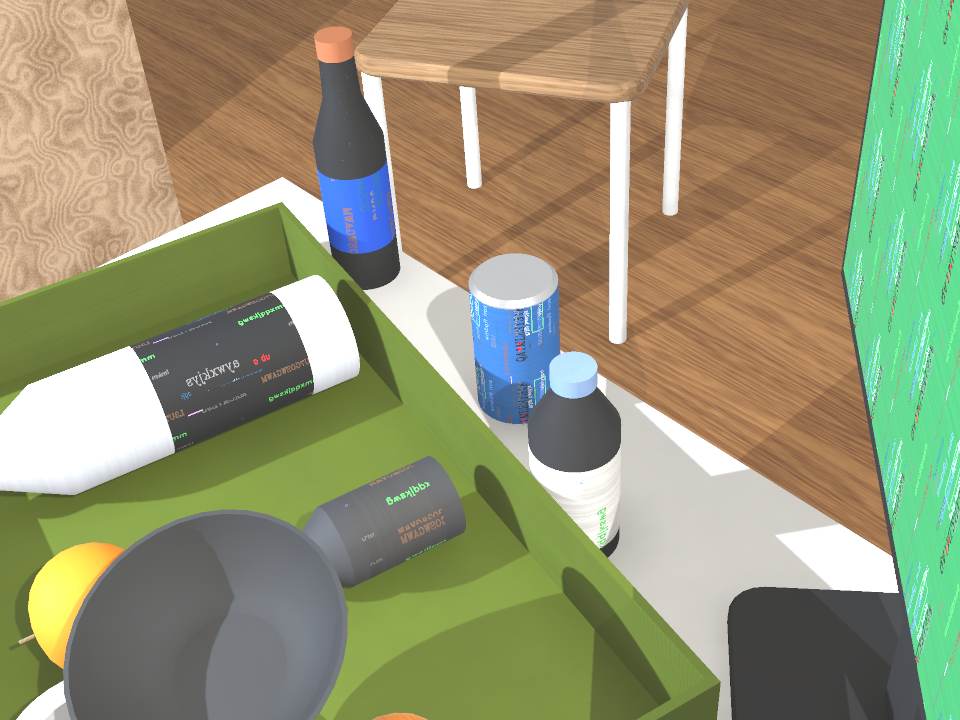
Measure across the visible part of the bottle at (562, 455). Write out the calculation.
True span ~ 5.9 cm
Edge pixels: (529, 455), (620, 455)
Span in the image = 620 - 529 = 91 px
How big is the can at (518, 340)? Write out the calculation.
True span ~ 13.2 cm
Edge pixels: (511, 254), (525, 424)
Span in the image = sqrt((525 - 511)**2 + (424 - 254)**2) = 171 px
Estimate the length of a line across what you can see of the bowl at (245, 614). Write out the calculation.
True span ~ 15.9 cm
Edge pixels: (77, 614), (347, 614)
Span in the image = 347 - 77 = 270 px
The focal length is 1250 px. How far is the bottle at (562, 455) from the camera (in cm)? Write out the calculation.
Depth = focal length * true span / span in the image = 1250 * 5.9 / 91 = 81.0 cm
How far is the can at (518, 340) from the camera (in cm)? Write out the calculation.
Depth = focal length * true span / span in the image = 1250 * 13.2 / 171 = 96.5 cm
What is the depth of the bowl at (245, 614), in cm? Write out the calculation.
Depth = focal length * true span / span in the image = 1250 * 15.9 / 270 = 73.6 cm
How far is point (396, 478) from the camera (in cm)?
84.7
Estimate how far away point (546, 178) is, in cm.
239.5
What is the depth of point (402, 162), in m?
2.472
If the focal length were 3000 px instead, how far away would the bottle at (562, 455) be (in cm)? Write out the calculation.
Depth = focal length * true span / span in the image = 3000 * 5.9 / 91 = 194.5 cm
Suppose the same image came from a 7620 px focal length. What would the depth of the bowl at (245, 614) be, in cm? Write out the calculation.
Depth = focal length * true span / span in the image = 7620 * 15.9 / 270 = 448.7 cm
